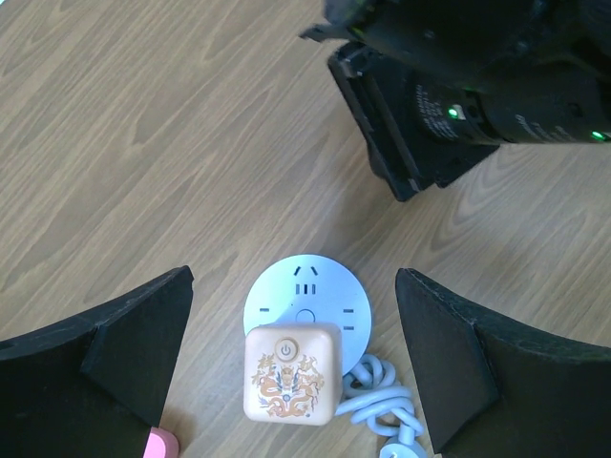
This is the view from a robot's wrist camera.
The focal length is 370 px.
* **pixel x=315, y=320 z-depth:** 28.4 centimetres
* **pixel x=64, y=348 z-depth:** 7.4 centimetres
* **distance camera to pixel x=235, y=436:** 31.0 centimetres
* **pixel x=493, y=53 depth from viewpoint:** 10.4 centimetres
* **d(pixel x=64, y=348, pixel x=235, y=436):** 27.8 centimetres
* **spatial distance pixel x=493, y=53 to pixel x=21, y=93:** 45.5 centimetres
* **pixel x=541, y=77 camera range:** 10.9 centimetres
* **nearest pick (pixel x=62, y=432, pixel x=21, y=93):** pixel x=62, y=432
